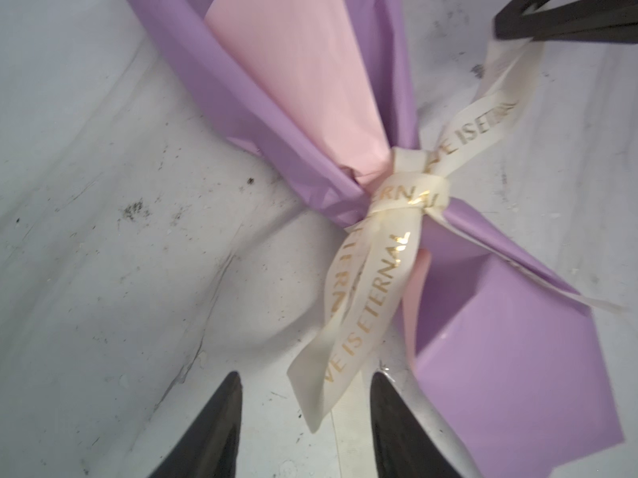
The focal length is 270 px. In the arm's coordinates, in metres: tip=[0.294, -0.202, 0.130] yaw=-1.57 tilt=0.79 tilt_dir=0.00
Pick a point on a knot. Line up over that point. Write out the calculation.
Knot: pixel (409, 195)
Spot straight below the gripper: (305, 360)
Error right in the picture ≈ 0.055 m
Error up in the picture ≈ 0.082 m
Picture right, in the arm's axes = (cos(yaw), sin(yaw)) = (cos(-1.57), sin(-1.57)) = (0.001, -1.000)
Picture up, in the arm's axes = (-sin(yaw), cos(yaw)) = (1.000, 0.001)
Move = error right × picture right + error up × picture up = 0.055 × (0.001, -1.000) + 0.082 × (1.000, 0.001) = (0.082, -0.055) m
New position = tip + move = (0.294, -0.202) + (0.082, -0.055) = (0.376, -0.257) m
Length of the move = √(0.082² + (-0.055)²) = 0.099 m
Lined up to begin with (within 0.02 m)? 0.099 ≥ 0.02, so no
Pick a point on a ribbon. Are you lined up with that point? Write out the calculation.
Ribbon: pixel (371, 297)
Spot straight below the gripper: (305, 360)
Error right in the picture ≈ 0.032 m
Error up in the picture ≈ 0.033 m
Picture right, in the arm's axes = (cos(yaw), sin(yaw)) = (cos(-1.57), sin(-1.57)) = (0.001, -1.000)
Picture up, in the arm's axes = (-sin(yaw), cos(yaw)) = (1.000, 0.001)
Move = error right × picture right + error up × picture up = 0.032 × (0.001, -1.000) + 0.033 × (1.000, 0.001) = (0.033, -0.032) m
New position = tip + move = (0.294, -0.202) + (0.033, -0.032) = (0.327, -0.234) m
Length of the move = √(0.033² + (-0.032)²) = 0.046 m
Lined up (within 0.02 m)? 0.046 ≥ 0.02, so no
